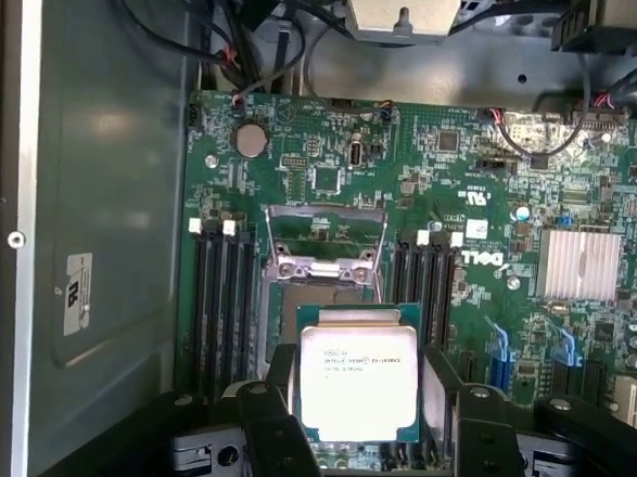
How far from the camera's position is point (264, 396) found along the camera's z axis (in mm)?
104

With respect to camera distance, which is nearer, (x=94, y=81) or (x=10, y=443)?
(x=10, y=443)

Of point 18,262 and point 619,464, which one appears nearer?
point 619,464

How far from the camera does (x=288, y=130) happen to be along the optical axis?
0.27 m

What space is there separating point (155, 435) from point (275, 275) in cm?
17.3

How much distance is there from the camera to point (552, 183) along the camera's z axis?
10.35 inches

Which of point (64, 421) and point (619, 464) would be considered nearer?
point (619, 464)

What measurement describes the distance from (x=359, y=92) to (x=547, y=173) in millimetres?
128

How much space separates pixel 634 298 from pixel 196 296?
0.28 meters

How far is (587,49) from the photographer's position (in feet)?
0.69

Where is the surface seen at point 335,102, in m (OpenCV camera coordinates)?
(0.011, -0.084, 0.262)

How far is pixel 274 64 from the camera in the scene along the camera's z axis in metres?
0.28

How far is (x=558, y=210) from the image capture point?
264 mm

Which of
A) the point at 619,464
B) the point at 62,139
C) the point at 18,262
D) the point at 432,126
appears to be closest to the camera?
the point at 619,464

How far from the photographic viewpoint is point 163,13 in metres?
0.22

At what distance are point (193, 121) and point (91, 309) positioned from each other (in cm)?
13.0

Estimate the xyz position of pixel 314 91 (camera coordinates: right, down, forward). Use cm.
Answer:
(-0.3, -9.4, 27.3)

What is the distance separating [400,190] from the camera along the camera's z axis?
265 millimetres

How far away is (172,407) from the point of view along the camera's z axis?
0.10 m

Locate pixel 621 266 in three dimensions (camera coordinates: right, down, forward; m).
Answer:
(0.190, 0.017, 0.264)

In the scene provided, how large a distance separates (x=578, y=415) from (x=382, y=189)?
0.18 m

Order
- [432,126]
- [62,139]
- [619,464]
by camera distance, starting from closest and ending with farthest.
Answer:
[619,464], [62,139], [432,126]
